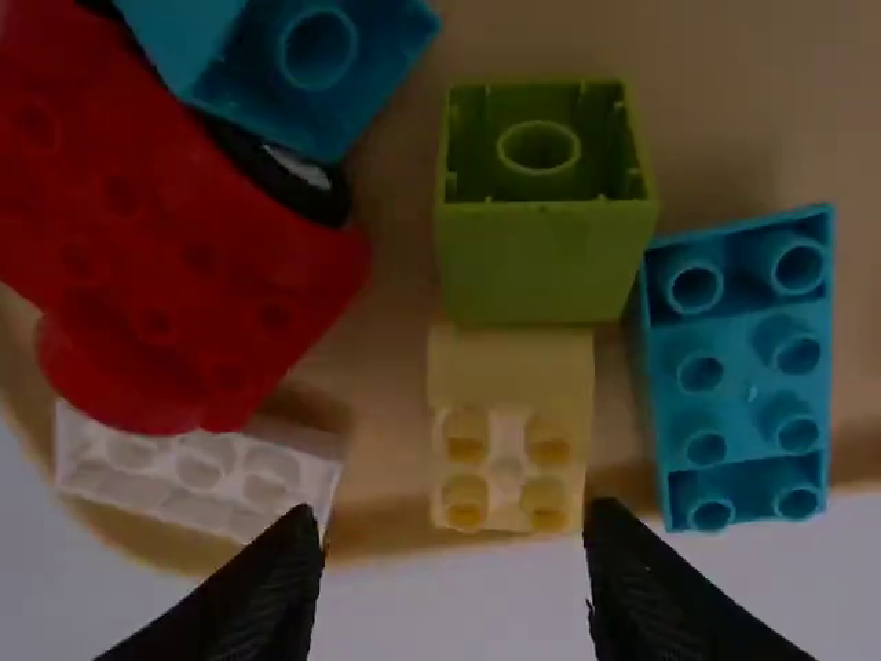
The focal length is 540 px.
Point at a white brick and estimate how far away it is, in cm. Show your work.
Location: (194, 475)
Edge pixels: (55, 460), (333, 494)
Span in the image = √((333 - 55)² + (494 - 460)²) = 280 px
True span ≈ 6.4 cm
Depth = focal length × true span / span in the image = 540 × 6.4 / 280 = 12.3 cm
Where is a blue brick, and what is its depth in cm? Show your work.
Location: (745, 366)
Edge pixels: (642, 368), (832, 368)
Span in the image = 832 - 642 = 190 px
True span ≈ 3.3 cm
Depth = focal length × true span / span in the image = 540 × 3.3 / 190 = 9.4 cm
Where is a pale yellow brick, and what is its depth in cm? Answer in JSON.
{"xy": [511, 468], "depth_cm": 11.0}
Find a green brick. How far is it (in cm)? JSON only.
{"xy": [545, 262], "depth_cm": 8.5}
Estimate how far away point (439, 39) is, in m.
0.095
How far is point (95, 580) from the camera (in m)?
0.159
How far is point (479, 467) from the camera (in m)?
0.110
